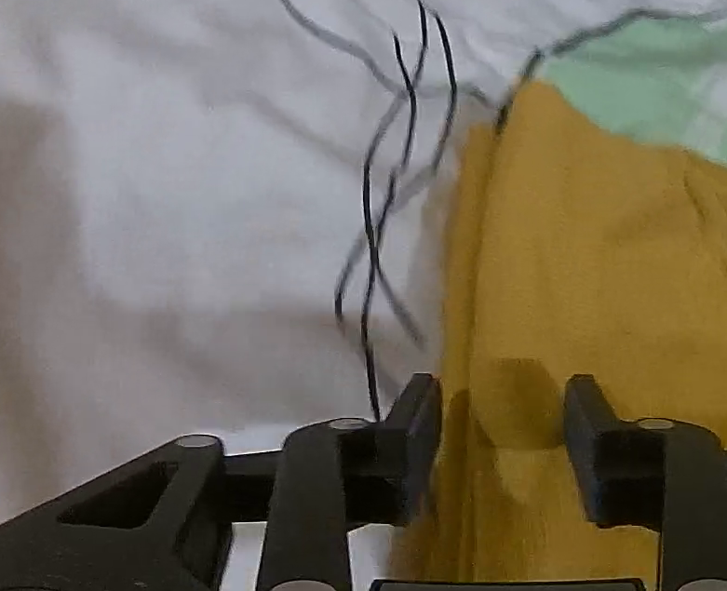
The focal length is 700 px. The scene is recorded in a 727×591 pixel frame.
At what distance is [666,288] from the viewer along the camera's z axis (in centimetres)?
18.1

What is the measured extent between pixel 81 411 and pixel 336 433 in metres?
0.078

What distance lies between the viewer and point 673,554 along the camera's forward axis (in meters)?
0.066

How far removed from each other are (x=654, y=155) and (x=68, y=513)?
0.200m

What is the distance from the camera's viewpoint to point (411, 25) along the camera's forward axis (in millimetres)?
236

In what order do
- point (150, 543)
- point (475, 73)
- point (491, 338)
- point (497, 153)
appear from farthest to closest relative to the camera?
1. point (475, 73)
2. point (497, 153)
3. point (491, 338)
4. point (150, 543)

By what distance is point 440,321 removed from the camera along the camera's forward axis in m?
0.187

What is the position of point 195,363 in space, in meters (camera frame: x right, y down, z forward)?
(-0.041, 0.016, 0.164)

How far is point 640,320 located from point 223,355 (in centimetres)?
10.9

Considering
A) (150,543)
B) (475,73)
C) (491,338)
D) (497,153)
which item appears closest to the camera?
(150,543)

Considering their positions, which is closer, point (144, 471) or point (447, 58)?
point (144, 471)

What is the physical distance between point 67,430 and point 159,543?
8.6 cm

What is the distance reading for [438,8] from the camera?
24.3 cm

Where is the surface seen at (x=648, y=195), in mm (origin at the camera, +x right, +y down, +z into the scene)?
(86, -30, 197)

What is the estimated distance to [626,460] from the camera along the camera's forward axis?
97 mm

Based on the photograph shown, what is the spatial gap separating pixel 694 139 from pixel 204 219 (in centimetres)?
18.0

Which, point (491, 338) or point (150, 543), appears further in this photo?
point (491, 338)

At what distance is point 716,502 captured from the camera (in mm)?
74

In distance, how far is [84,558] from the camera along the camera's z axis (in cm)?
7.1

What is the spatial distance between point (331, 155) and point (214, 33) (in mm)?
58

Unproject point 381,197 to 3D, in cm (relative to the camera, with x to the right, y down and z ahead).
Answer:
(0.5, -2.8, 19.9)

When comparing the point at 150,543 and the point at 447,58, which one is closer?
the point at 150,543

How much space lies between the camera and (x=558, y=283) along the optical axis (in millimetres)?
177
